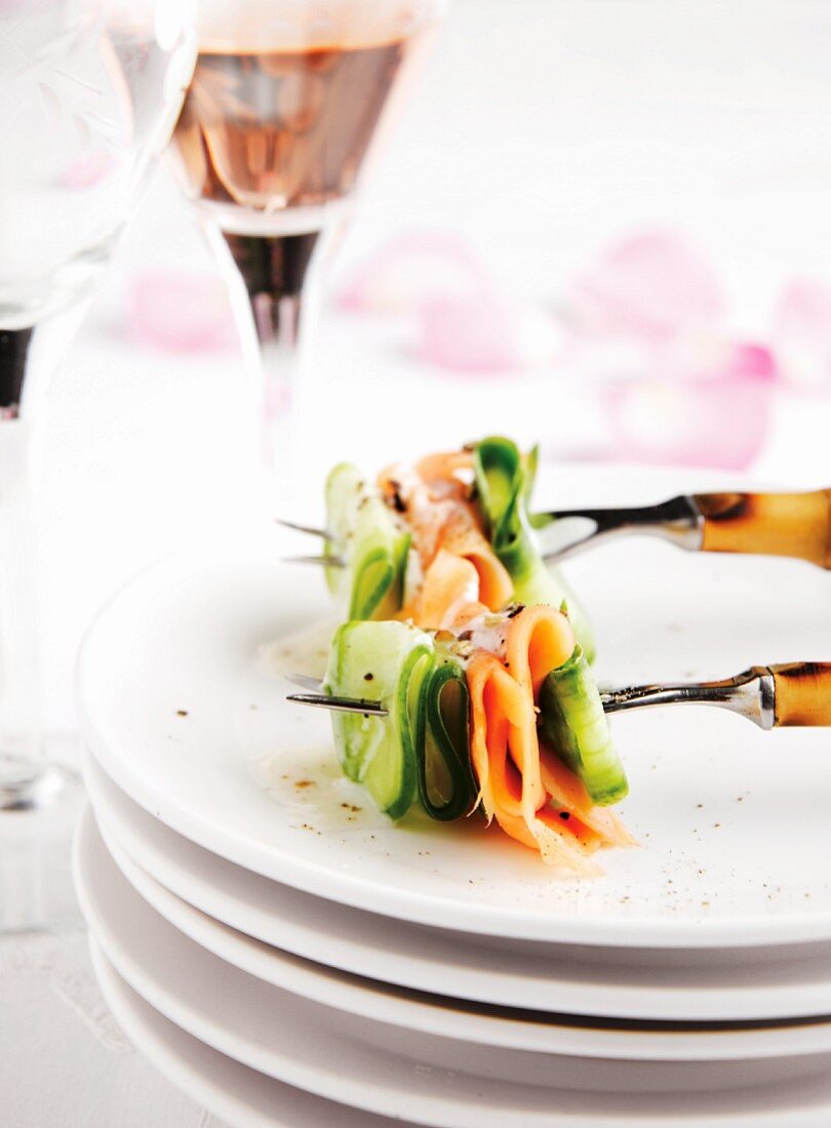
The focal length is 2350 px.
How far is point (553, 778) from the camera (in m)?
0.438
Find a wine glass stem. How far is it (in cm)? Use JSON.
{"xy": [273, 333], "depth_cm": 60.9}
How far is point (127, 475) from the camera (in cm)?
72.9
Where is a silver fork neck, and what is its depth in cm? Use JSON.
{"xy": [705, 692], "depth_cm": 45.0}
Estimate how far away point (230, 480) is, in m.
0.732
